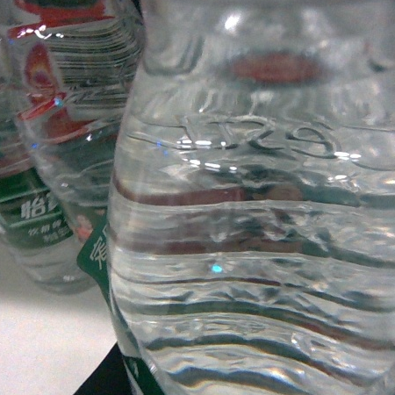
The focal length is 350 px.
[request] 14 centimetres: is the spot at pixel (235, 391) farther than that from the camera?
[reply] nope
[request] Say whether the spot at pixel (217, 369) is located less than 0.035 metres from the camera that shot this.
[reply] nope
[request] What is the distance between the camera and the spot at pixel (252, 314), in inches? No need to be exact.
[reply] roughly 3 inches
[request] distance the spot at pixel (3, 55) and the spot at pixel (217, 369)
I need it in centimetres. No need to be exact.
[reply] roughly 13 centimetres
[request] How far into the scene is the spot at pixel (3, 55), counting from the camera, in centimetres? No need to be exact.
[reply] roughly 13 centimetres
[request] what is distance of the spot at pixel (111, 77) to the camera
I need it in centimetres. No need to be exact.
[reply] roughly 13 centimetres
